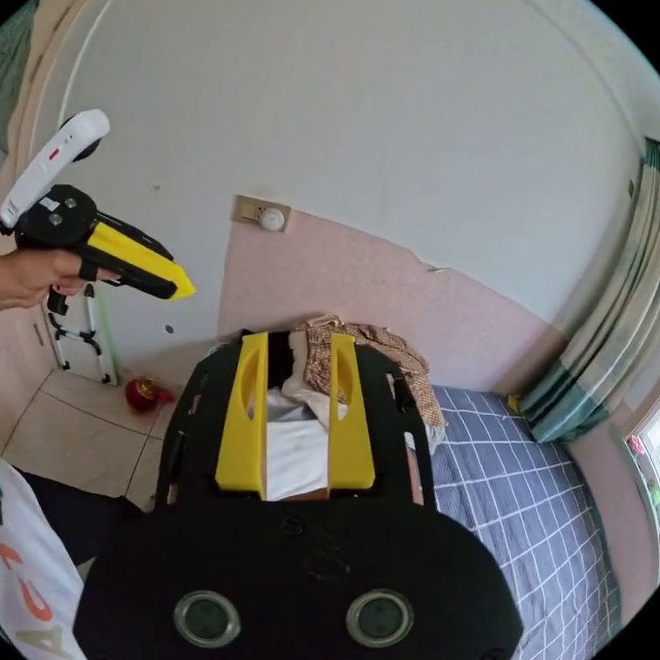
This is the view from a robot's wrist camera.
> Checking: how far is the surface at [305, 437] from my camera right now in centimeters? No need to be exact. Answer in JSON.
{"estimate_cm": 55}
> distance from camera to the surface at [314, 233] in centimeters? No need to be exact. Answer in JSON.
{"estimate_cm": 82}
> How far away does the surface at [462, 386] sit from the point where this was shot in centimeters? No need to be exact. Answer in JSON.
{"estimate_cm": 135}
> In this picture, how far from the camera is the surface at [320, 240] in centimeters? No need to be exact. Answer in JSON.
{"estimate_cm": 84}
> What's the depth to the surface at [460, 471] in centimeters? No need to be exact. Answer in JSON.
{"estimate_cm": 84}
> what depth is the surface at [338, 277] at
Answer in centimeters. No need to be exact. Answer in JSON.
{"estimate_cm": 92}
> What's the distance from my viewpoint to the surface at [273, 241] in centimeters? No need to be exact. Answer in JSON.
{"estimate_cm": 83}
